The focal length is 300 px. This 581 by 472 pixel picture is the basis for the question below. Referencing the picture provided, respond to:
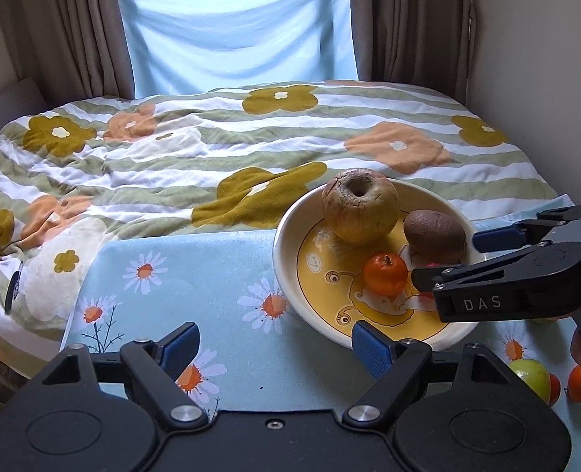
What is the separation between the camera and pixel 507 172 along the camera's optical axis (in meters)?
0.639

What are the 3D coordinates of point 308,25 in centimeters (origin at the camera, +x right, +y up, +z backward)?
(10.1, 101.1, -118.4)

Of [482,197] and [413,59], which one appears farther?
[413,59]

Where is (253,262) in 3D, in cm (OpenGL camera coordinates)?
(-3.5, -2.6, -29.0)

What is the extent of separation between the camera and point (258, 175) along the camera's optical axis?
27.36 inches

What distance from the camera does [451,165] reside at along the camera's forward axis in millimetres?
696

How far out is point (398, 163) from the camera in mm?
683

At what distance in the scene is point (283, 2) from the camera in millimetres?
1090

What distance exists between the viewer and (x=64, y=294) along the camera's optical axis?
486 millimetres

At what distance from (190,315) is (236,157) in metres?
0.593

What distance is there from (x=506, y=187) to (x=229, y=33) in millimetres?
1308

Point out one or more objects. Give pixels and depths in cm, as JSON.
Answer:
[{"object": "flowered quilt", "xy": [199, 148], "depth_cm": 81.8}, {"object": "daisy cloth", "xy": [183, 277], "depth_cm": 28.0}]

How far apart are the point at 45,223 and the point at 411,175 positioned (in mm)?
970

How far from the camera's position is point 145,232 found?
1.929ft

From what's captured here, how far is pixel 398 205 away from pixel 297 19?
135.0 centimetres

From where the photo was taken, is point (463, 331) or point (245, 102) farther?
point (245, 102)

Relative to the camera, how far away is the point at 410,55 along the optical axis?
3.759 feet

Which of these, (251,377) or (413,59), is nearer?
(251,377)
